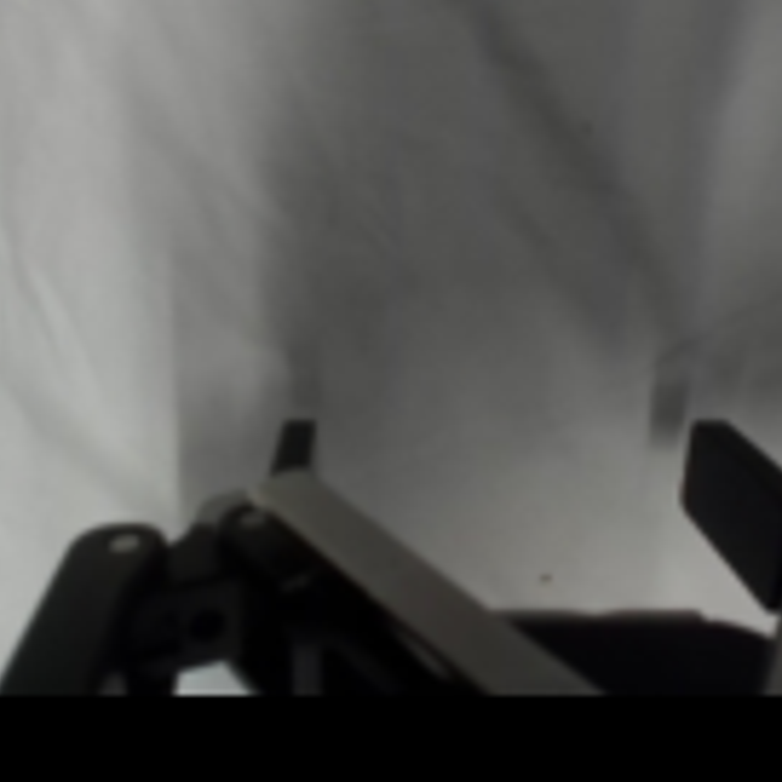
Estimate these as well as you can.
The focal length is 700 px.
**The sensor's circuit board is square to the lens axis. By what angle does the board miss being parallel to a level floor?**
About 19°.

